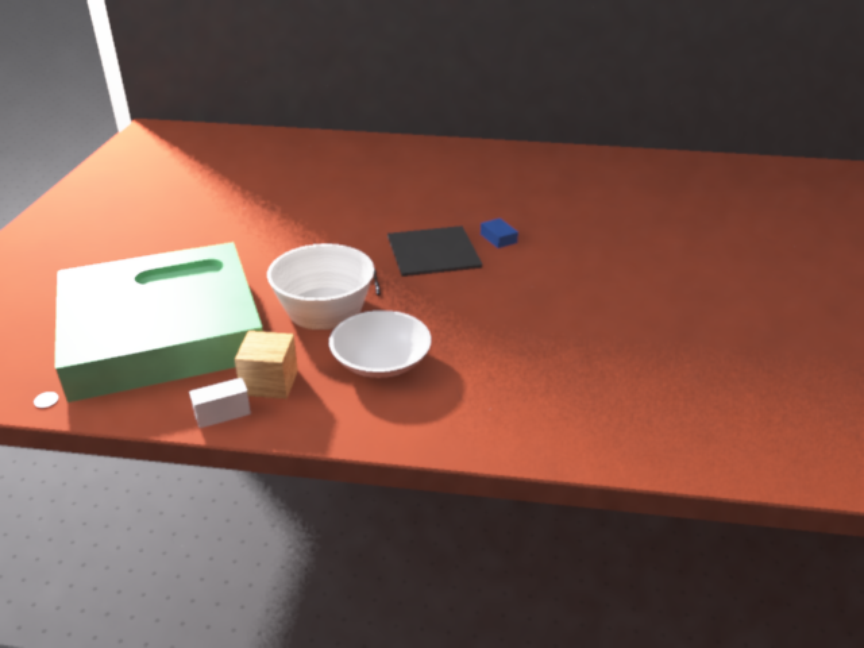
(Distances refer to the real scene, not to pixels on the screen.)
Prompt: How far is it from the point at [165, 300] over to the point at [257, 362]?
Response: 0.160m.

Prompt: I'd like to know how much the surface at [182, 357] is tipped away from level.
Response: 90 degrees.

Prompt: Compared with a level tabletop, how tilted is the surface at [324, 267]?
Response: 71 degrees.

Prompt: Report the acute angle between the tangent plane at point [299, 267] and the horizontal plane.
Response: 72 degrees.

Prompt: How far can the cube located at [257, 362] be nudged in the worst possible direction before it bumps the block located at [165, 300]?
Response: 0.006m.

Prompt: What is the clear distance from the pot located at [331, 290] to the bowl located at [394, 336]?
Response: 0.015m.

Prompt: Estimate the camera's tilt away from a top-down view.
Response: 54 degrees.

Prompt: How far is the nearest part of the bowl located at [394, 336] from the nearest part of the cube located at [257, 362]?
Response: 0.035m.

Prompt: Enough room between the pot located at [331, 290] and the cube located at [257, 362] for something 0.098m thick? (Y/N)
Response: N.

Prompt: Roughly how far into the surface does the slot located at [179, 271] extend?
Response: 0.010m.

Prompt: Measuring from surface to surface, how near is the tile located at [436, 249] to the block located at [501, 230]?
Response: 0.020m.

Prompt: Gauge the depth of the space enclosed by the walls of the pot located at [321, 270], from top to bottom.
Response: 0.049m.

